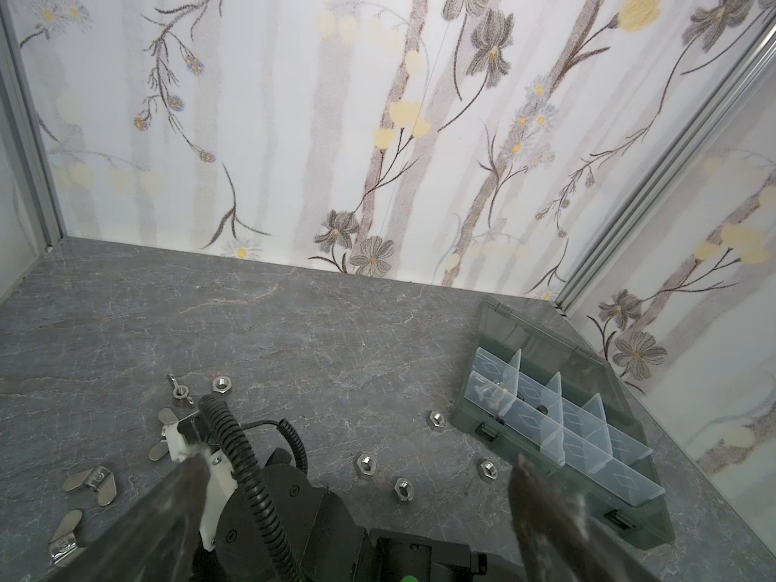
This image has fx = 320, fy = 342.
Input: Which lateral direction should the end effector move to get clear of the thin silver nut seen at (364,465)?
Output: left
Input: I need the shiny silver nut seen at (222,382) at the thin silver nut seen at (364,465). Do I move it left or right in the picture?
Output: right
